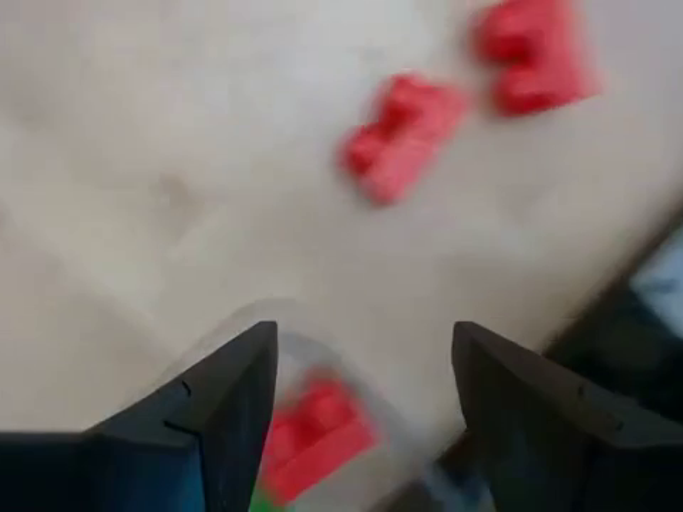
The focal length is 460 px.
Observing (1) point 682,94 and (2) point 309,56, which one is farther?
(1) point 682,94

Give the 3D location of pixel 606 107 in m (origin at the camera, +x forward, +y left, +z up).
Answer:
(0.271, -0.154, 0.086)

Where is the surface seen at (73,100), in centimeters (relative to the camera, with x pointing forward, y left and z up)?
(23.8, 14.3, 8.3)

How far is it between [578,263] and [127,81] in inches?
10.99

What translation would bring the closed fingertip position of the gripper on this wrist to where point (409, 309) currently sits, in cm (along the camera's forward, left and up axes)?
(16.6, -3.4, -1.3)

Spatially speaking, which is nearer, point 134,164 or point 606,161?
point 134,164

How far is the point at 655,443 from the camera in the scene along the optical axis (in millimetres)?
56

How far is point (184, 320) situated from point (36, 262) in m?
0.087

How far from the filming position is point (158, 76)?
0.792 ft

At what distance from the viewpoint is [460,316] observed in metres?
0.279

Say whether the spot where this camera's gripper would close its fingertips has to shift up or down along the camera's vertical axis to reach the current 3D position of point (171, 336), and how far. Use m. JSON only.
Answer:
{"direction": "down", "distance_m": 0.028}

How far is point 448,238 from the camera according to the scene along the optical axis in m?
0.272

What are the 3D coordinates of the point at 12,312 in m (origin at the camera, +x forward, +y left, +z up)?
(0.249, 0.186, -0.032)

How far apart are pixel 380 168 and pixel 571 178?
12.5cm

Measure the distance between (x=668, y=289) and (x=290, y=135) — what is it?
0.746ft

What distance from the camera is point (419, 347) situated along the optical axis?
27.9cm

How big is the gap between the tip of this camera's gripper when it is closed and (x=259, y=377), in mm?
33

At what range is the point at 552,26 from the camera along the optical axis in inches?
9.03

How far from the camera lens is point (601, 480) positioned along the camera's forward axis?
5.9 cm

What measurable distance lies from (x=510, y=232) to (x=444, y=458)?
146 millimetres

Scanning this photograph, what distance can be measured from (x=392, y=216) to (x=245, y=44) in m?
0.123

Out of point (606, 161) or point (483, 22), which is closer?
point (483, 22)

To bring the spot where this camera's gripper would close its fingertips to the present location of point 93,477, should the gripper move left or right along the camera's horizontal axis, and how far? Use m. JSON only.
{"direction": "left", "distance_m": 0.026}

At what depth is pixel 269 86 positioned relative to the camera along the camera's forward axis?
249 millimetres

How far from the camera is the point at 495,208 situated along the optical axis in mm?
272
